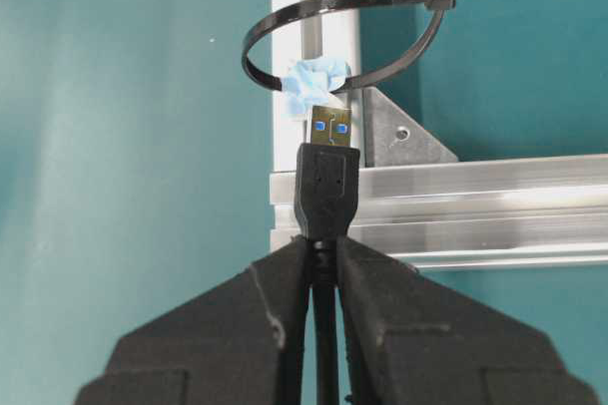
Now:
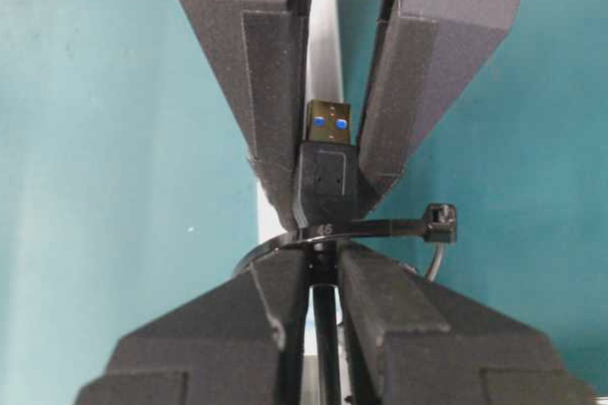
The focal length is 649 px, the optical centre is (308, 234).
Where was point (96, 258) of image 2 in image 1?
[127, 77]
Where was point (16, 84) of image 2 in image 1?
out of view
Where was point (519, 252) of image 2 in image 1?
[524, 60]
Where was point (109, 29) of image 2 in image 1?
out of view
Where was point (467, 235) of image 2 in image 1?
[474, 46]
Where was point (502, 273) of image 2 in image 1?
[507, 79]
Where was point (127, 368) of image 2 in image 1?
on the gripper
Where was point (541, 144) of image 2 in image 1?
out of view
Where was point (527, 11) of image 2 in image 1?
out of view
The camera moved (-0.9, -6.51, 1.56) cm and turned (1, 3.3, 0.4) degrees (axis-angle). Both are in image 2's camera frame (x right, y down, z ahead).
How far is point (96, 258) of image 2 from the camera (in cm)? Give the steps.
In image 1: (127, 77)
Lens distortion: small
Corrected for the turn = (127, 77) rotated by (-1, -3.3, -0.4) degrees = (86, 88)
Disparity in y = 88 - 258 = -170 px
Pixels from centre = 88 - 234 = -146 px
Depth = (focal length · move down - pixels from centre · move ahead) / disparity = (649 · (-6.51) - (-146) · 1.56) / (-170) = (-4224.99 - (-227.76)) / (-170) = -3997.23 / (-170) = 23.5 cm
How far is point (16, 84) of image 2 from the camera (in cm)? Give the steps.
In image 1: out of view, so can't triangulate
Depth ≈ 25.3 cm
